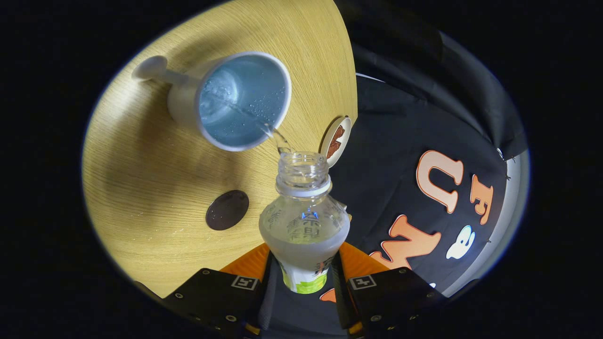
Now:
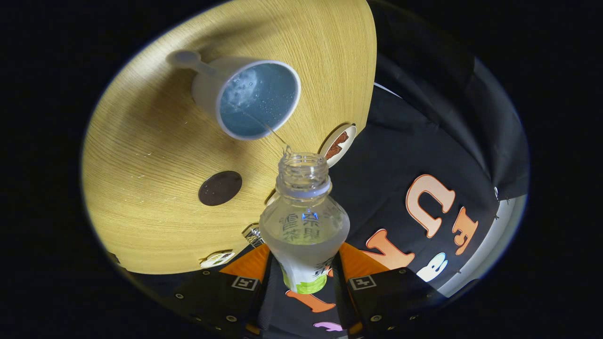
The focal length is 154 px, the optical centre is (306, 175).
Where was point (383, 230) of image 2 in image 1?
[403, 216]
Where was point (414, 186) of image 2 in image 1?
[421, 164]
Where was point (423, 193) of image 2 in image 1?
[431, 169]
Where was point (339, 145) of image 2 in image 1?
[337, 140]
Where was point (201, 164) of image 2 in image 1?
[201, 189]
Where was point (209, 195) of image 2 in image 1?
[218, 219]
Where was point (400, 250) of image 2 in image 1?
[424, 232]
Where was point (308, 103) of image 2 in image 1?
[298, 102]
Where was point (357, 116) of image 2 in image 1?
[348, 107]
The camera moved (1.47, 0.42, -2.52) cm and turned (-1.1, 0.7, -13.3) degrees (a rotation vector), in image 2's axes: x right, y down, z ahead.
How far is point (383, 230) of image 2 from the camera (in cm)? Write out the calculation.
In image 1: (403, 216)
Lens distortion: too large to triangulate
Estimated depth ≈ 56.3 cm
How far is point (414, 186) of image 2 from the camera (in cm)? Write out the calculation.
In image 1: (421, 164)
Lens distortion: too large to triangulate
Estimated depth ≈ 59.9 cm
